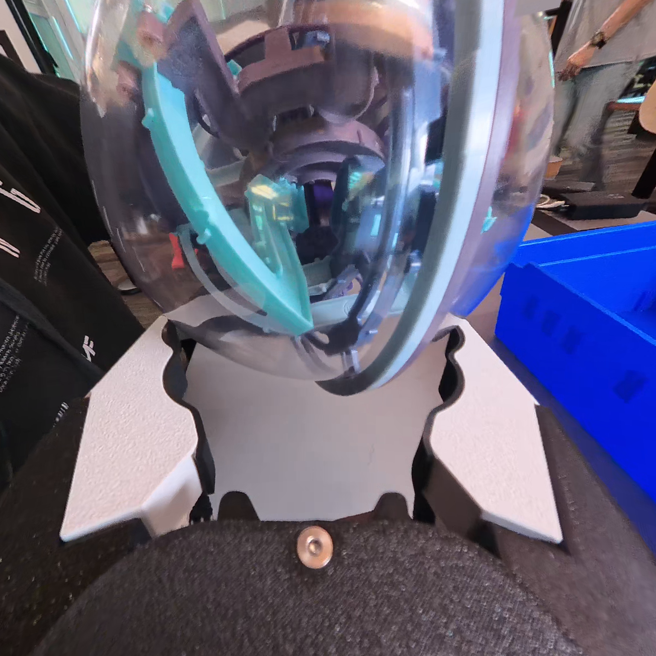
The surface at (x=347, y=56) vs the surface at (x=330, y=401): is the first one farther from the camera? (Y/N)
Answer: N.
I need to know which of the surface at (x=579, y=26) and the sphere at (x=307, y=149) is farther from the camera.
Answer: The surface at (x=579, y=26).
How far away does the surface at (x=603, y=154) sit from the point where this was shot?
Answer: 1986 mm.
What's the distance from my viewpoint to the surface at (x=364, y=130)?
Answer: 70 mm.
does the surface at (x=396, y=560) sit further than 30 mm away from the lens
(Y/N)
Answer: Y.
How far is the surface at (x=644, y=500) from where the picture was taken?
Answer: 209 mm.
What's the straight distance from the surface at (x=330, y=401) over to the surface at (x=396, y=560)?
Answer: 245 mm.
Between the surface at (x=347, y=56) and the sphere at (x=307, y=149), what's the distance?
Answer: 19 mm.
